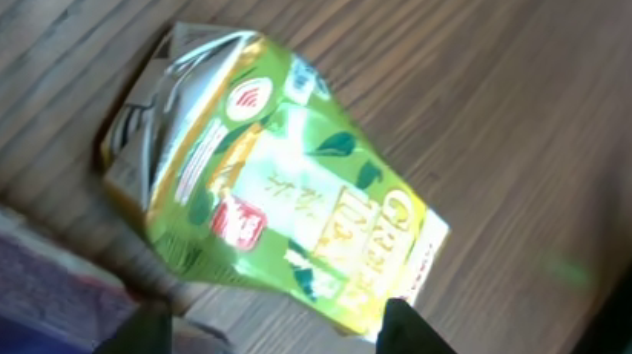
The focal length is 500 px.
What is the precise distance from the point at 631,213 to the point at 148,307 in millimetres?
431

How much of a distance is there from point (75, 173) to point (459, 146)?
0.18 metres

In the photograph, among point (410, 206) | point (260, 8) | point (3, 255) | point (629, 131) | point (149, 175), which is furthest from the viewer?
point (629, 131)

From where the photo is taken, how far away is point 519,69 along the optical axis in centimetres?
27.1

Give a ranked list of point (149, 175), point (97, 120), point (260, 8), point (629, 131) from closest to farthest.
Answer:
point (149, 175) → point (97, 120) → point (260, 8) → point (629, 131)

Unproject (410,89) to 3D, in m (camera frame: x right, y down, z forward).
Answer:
(0.041, -0.039, 0.223)

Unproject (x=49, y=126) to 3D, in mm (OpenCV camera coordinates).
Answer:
(-76, -14, 135)

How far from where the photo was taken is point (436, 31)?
22.3cm

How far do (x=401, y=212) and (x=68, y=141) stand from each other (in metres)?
0.12

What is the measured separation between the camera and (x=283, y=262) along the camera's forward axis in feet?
0.51

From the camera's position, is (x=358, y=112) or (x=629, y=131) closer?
(x=358, y=112)

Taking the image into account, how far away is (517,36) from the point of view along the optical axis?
26.1 centimetres

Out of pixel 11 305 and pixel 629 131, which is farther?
pixel 629 131

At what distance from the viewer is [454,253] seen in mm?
281

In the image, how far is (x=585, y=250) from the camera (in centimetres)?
38.4

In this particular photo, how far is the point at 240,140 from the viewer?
0.14 m

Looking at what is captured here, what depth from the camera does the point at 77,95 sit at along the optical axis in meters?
0.14

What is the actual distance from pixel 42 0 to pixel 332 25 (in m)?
0.10

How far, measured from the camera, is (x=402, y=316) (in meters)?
0.09

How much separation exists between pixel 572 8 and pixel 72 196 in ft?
0.91

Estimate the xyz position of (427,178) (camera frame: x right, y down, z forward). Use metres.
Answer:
(0.053, 0.000, 0.248)

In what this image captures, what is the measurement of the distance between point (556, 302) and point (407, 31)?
260mm

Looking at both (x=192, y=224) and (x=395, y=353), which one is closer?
(x=395, y=353)
